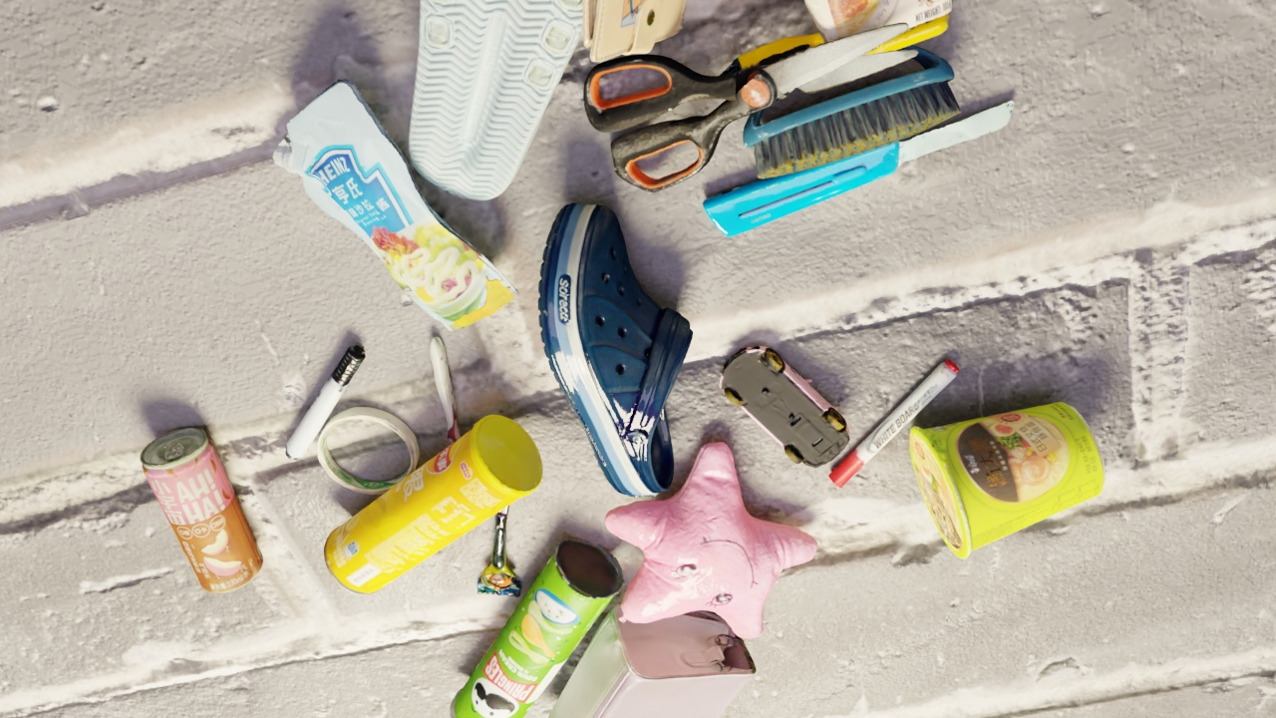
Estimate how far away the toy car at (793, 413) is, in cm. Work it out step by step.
Edges: (732, 355), (837, 456)
Actual size across the view: about 12.0 cm
Apparent size = sqrt((837 - 732)^2 + (456 - 355)^2) = 146 px
Focal length: about 910 px
Depth = focal length * actual size / apparent size = 910 * 12.0 / 146 = 74.8 cm
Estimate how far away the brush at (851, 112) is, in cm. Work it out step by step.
Edges: (755, 158), (953, 75)
Actual size across the view: about 14.5 cm
Apparent size = sqrt((953 - 755)^2 + (158 - 75)^2) = 215 px
Depth = focal length * actual size / apparent size = 910 * 14.5 / 215 = 61.4 cm
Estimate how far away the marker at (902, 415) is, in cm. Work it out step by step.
Edges: (833, 482), (955, 362)
Actual size across the view: about 14.4 cm
Apparent size = sqrt((955 - 833)^2 + (482 - 362)^2) = 171 px
Depth = focal length * actual size / apparent size = 910 * 14.4 / 171 = 76.6 cm
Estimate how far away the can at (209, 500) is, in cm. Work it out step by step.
Edges: (165, 433), (242, 585)
Actual size across the view: about 15.0 cm
Apparent size = sqrt((242 - 165)^2 + (585 - 433)^2) = 170 px
Depth = focal length * actual size / apparent size = 910 * 15.0 / 170 = 80.3 cm
